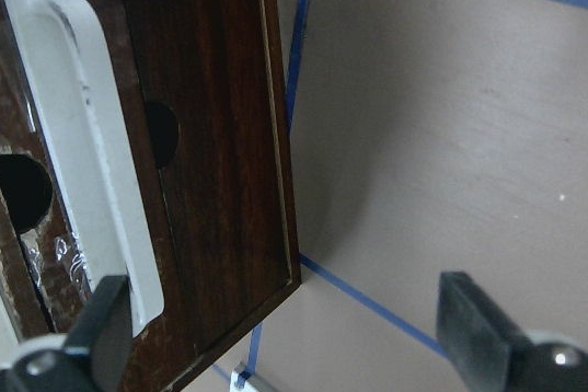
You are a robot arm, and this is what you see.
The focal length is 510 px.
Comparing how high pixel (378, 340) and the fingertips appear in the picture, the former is lower.
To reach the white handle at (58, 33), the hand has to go left.
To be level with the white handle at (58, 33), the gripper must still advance 5.3cm.
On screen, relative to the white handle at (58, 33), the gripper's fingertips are lower.
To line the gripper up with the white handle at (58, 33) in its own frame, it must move 7.5cm up.
